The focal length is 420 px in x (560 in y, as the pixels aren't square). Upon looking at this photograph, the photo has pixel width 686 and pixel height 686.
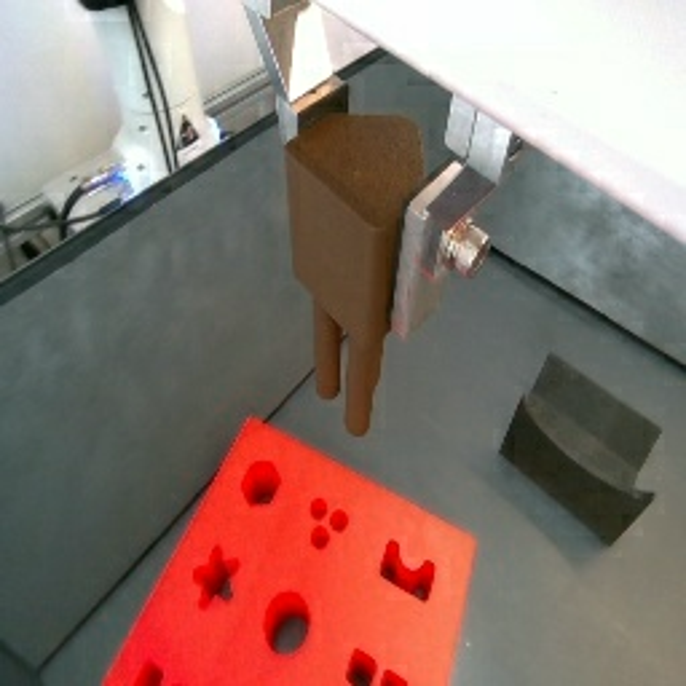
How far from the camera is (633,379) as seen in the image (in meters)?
0.504

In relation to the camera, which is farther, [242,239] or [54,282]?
[242,239]

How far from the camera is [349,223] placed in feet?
0.375

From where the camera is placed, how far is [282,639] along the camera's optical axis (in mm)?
356

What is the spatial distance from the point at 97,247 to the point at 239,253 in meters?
0.139

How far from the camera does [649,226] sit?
524 mm

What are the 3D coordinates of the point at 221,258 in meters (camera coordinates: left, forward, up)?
(0.123, 0.452, 0.071)

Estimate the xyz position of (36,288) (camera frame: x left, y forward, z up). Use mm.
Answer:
(258, 359, 38)

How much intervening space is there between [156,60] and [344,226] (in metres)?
0.520

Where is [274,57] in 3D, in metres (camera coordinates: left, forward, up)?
(0.018, 0.122, 0.064)

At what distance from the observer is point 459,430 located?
470 mm

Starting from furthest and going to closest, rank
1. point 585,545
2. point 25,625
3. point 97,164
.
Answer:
1. point 97,164
2. point 585,545
3. point 25,625

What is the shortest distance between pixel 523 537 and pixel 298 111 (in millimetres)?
393

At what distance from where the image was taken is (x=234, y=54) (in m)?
0.965

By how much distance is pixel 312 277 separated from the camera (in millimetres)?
139

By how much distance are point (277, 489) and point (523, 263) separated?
0.422m

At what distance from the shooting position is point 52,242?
25.92 inches

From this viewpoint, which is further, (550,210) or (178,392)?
(550,210)

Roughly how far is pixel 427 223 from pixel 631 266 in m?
0.560

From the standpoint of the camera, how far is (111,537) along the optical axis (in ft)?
1.259

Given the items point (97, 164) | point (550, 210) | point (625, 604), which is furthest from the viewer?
point (97, 164)

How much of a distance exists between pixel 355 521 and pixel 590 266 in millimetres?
420

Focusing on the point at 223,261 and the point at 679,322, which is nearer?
the point at 223,261
